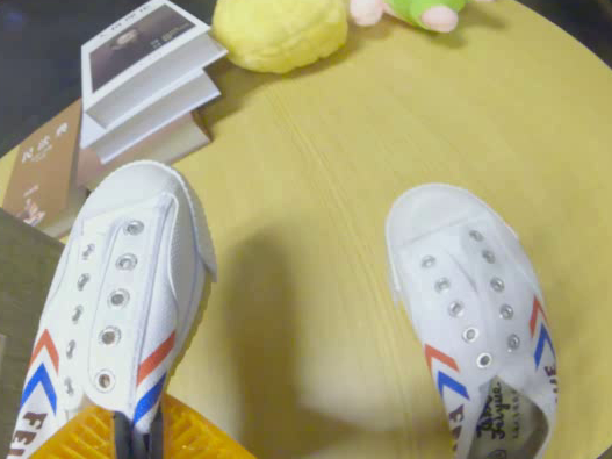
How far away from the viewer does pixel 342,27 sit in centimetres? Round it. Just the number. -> 38
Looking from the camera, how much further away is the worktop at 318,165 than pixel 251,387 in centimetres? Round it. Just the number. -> 9
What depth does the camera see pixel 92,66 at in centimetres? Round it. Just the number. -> 40
